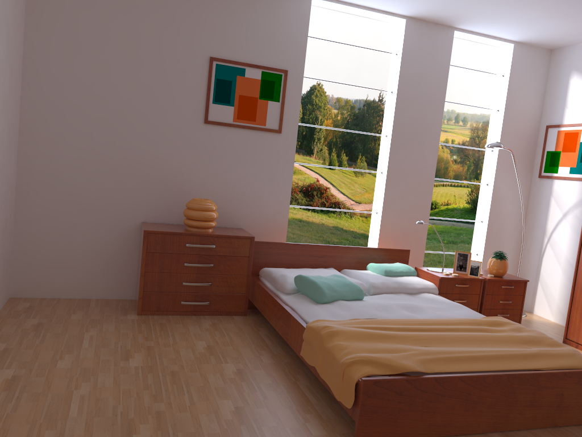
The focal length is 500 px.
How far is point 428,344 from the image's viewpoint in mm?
2648

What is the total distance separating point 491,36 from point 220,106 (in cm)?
269

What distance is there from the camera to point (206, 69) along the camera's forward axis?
395 cm

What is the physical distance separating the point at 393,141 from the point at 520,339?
2.21 metres

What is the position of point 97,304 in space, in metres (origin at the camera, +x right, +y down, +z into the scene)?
(-1.44, 0.64, 3.76)

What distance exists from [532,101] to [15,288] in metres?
4.90

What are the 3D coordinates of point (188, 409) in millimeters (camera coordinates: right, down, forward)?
(-475, 888, 2348)

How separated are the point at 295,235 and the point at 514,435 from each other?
437 cm

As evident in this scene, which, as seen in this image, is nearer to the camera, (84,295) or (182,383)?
(182,383)

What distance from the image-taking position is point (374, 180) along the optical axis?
6743mm

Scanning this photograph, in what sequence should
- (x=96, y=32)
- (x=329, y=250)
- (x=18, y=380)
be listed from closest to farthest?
(x=18, y=380) → (x=96, y=32) → (x=329, y=250)

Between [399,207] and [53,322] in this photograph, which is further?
[399,207]

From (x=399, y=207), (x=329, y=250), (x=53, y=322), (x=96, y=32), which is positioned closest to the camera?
(x=53, y=322)

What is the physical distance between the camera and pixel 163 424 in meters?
2.19

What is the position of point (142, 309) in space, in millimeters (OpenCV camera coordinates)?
(-1065, 652, 3627)

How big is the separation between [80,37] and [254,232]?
1.96 meters

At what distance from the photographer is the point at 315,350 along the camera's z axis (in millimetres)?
2669

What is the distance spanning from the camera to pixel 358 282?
12.3 feet

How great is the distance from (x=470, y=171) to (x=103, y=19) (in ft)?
16.3

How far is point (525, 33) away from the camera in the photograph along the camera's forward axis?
180 inches

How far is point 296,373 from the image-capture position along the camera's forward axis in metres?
2.89

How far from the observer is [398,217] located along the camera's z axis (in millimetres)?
4668

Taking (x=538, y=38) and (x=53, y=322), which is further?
(x=538, y=38)
